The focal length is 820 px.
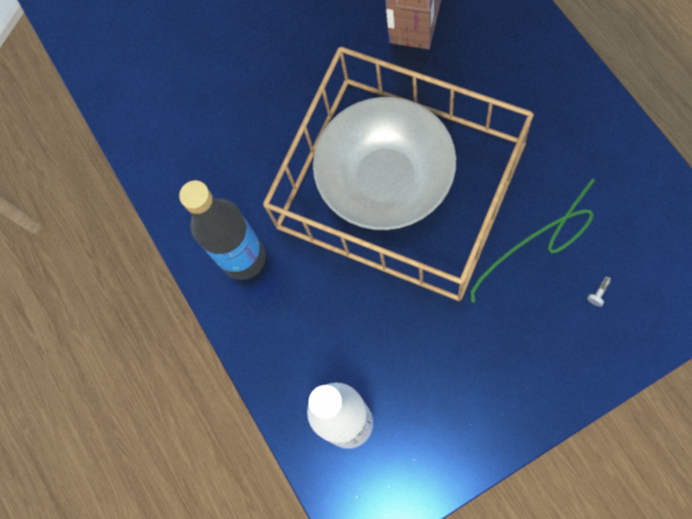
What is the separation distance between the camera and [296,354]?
1020 millimetres

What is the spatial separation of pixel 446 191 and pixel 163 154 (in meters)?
0.391

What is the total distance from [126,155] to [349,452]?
501 millimetres

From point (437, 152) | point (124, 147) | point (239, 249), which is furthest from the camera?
point (124, 147)

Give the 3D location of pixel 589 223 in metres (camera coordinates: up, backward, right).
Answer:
(0.045, -1.026, 0.304)

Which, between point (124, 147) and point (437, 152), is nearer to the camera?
point (437, 152)

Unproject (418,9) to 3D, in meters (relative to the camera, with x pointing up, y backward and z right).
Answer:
(0.315, -1.033, 0.091)

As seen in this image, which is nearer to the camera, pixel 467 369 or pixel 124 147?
pixel 467 369

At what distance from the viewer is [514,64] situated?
1.101 metres

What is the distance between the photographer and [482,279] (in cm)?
102.0

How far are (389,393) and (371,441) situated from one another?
0.199 feet

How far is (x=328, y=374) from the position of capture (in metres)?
1.009

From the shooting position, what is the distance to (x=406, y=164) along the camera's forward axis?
1071 millimetres

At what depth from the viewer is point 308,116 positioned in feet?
3.315

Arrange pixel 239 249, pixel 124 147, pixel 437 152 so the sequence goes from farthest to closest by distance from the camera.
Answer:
pixel 124 147 > pixel 437 152 > pixel 239 249

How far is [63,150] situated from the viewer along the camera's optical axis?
1887 millimetres

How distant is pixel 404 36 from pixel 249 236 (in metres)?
0.361

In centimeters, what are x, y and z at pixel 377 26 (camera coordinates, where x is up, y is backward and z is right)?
(32.3, -113.7, 4.4)

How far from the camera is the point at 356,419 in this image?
840 mm

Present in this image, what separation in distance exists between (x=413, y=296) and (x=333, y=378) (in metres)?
0.142

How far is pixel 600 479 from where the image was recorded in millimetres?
1575

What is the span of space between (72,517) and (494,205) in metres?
1.163

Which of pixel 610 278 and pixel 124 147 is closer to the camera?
pixel 610 278
